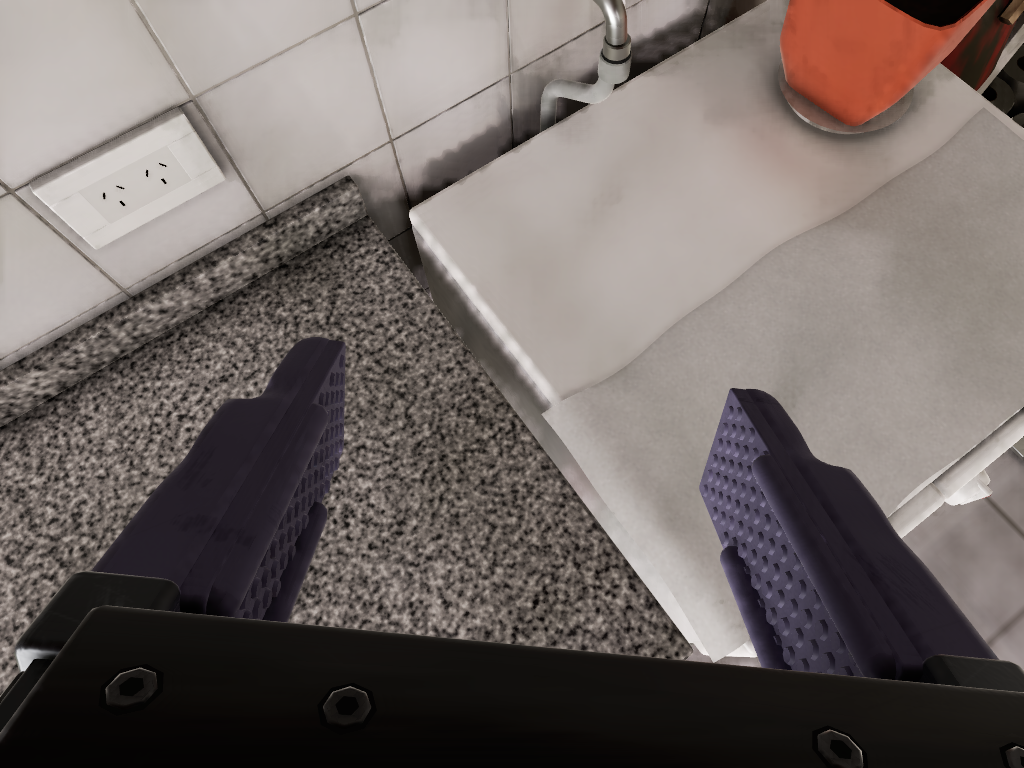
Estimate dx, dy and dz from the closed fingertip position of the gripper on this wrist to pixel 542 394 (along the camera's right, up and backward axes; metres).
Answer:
(0.025, -0.002, -0.507)

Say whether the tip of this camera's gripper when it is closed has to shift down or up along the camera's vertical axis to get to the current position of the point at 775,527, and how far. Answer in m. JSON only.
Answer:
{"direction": "down", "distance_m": 0.017}

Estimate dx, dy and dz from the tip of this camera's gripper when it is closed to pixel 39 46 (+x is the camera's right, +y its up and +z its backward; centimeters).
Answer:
(-31.3, 22.8, -28.8)

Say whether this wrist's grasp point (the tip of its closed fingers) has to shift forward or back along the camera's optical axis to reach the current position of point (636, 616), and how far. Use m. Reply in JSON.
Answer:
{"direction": "forward", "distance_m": 0.428}

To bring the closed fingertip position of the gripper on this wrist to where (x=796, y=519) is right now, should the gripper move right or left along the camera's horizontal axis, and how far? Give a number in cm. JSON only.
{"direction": "right", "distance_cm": 4.1}

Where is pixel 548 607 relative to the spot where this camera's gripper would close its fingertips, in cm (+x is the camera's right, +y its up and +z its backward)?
(2.7, -18.6, -43.2)

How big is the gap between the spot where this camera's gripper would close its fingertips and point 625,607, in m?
0.478

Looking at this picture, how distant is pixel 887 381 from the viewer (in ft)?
2.050

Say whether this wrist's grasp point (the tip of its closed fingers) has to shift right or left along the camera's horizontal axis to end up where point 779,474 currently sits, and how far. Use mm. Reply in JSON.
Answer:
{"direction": "right", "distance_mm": 43}

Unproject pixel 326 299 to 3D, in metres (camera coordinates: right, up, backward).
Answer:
(-0.193, 0.088, -0.703)

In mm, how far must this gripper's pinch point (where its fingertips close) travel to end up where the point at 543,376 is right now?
486

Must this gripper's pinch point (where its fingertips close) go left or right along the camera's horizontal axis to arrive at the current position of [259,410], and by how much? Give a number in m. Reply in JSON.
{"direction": "left", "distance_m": 0.047}

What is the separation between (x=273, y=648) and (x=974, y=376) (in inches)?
28.36

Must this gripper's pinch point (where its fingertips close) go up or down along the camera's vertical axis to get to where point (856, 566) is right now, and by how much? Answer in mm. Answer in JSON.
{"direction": "down", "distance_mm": 19}

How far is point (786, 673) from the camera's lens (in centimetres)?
6.7

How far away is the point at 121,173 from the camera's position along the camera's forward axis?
0.535 meters

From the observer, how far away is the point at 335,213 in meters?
0.706

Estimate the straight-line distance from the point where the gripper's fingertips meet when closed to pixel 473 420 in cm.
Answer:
49.9

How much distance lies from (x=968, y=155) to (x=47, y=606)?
87.5 centimetres

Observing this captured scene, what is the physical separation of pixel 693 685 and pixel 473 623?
1.807 ft
